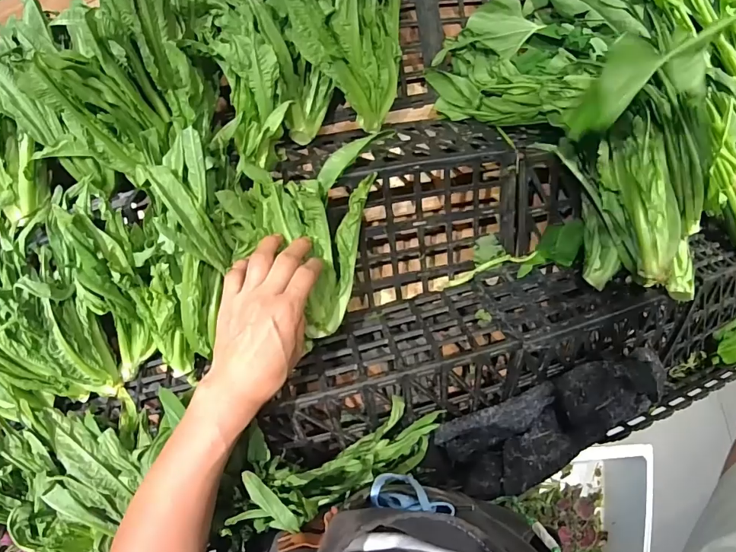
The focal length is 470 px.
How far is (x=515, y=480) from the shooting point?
426mm

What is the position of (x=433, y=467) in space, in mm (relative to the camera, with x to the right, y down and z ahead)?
(76, 220, 504)

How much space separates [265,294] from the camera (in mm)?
360

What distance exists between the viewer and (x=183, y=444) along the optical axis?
1.021 feet

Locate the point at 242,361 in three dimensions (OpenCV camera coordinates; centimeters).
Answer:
(-9.5, 6.3, 33.9)

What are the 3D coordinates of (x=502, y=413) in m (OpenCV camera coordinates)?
(0.141, 0.142, 0.458)

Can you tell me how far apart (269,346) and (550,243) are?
34.5 cm

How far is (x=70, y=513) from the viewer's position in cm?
31.5

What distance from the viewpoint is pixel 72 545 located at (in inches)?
12.76

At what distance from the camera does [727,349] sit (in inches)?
20.39

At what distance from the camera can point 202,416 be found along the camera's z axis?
0.32 meters

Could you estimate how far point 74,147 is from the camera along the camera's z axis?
36.2cm

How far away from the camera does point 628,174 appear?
37.3 centimetres
